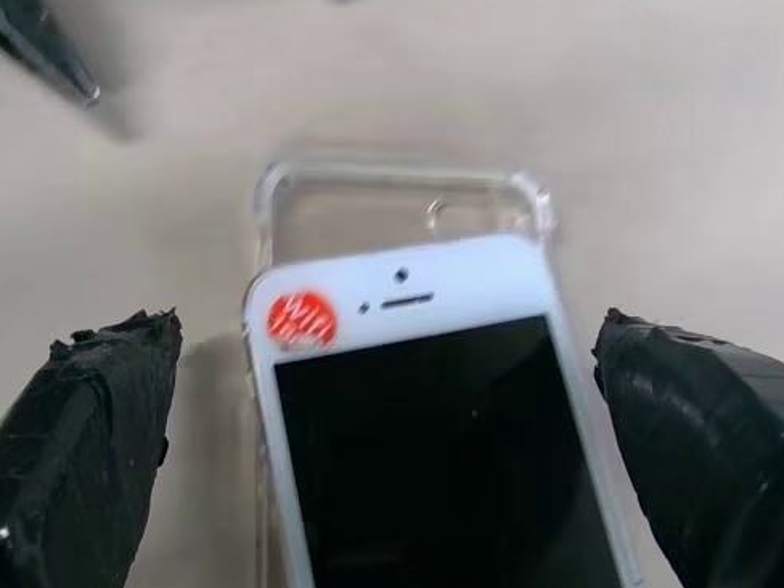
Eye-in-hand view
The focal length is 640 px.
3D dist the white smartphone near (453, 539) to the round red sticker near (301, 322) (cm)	4.2
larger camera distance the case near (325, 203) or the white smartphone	case
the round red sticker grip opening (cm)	1.1
